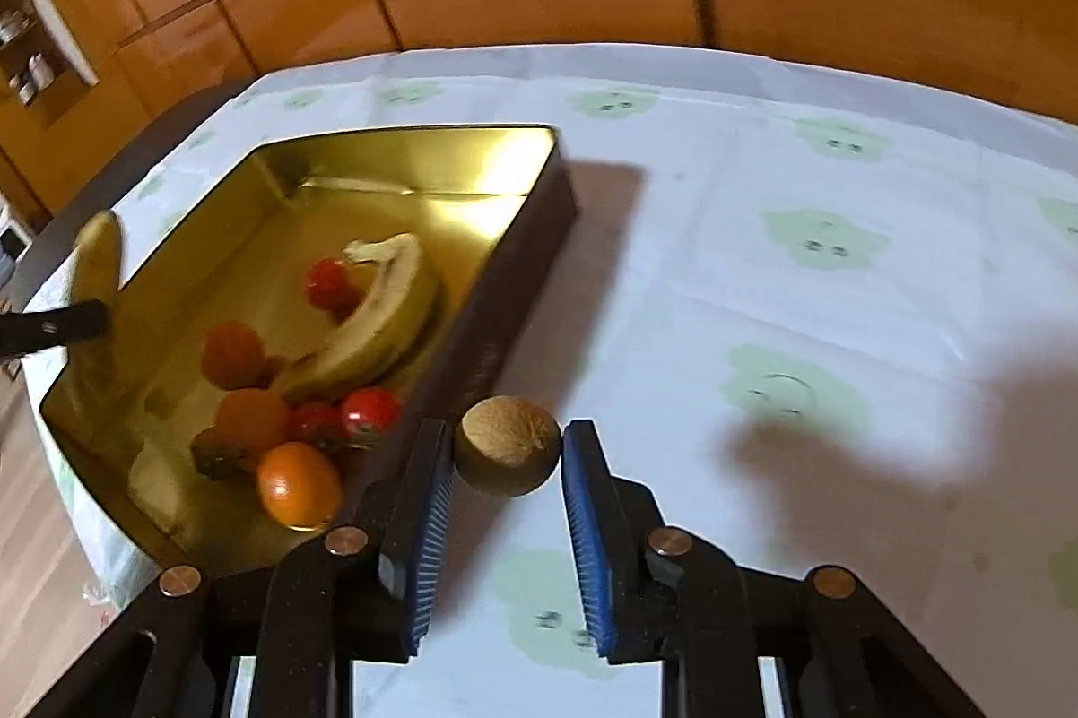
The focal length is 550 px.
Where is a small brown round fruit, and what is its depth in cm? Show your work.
Location: (508, 442)
Edges: (505, 496), (509, 396)
Span in the image = sqrt((509 - 505)^2 + (496 - 396)^2) = 100 px
Physical span: about 2.2 cm
Depth = focal length * physical span / span in the image = 550 * 2.2 / 100 = 12.1 cm
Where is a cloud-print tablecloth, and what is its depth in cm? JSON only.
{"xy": [875, 237], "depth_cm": 24.4}
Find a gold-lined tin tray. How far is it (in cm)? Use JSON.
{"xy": [338, 166], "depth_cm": 39.6}
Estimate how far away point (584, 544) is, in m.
0.083
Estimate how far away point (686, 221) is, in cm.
28.9
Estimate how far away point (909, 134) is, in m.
0.282
